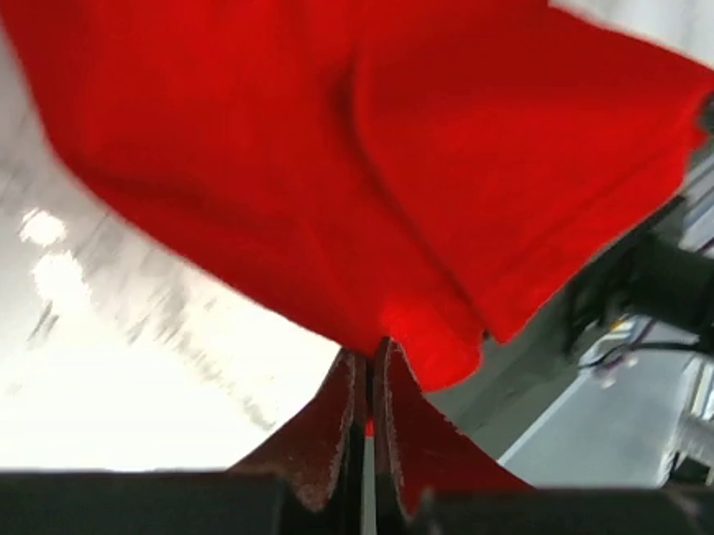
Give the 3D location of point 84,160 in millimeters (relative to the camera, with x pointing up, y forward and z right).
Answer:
(28, 171, -72)

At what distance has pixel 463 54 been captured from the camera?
23.2 cm

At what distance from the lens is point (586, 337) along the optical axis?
49.1 cm

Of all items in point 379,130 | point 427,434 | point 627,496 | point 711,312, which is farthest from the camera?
point 711,312

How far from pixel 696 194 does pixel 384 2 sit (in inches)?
19.78

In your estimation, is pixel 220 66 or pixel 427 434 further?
pixel 220 66

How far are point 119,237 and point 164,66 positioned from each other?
0.168ft

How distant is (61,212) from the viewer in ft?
0.579

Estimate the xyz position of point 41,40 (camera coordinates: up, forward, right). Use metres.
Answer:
(0.055, 0.156, -0.076)

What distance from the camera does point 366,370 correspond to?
0.119 m

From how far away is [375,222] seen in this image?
22.3 centimetres

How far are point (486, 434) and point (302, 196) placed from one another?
278mm

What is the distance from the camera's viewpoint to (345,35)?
0.700 ft

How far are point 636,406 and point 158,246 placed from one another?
2.140ft

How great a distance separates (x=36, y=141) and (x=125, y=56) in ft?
0.103

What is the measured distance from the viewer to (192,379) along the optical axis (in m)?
0.230

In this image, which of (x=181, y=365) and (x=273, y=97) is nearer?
(x=273, y=97)

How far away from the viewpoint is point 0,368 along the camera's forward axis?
0.585ft

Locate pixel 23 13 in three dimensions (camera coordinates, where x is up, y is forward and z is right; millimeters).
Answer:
(59, 152, -78)

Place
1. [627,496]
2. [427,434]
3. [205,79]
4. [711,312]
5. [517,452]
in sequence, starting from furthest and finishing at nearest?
1. [517,452]
2. [711,312]
3. [205,79]
4. [427,434]
5. [627,496]

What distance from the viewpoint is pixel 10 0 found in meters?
0.149

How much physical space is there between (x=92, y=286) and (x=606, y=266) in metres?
0.383

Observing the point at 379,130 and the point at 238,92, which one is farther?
the point at 379,130
